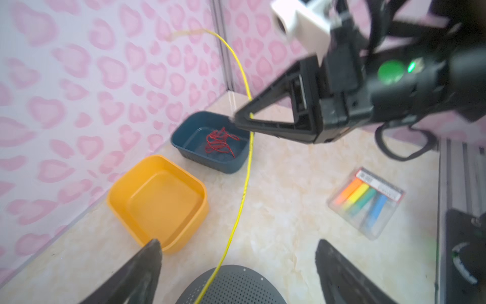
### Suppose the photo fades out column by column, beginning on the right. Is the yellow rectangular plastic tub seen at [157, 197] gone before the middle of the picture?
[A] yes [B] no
B

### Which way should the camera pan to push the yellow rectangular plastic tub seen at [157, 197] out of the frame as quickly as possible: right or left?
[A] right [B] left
A

